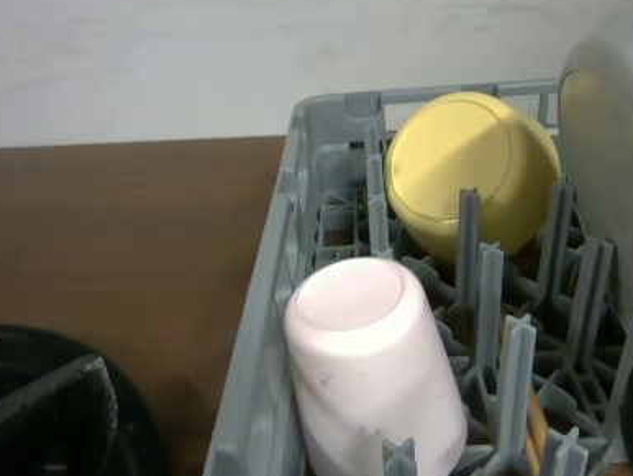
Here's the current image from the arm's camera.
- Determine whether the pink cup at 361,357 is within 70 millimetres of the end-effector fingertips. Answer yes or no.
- no
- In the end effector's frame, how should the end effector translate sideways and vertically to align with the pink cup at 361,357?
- 1 millimetre to the left, then 65 millimetres down
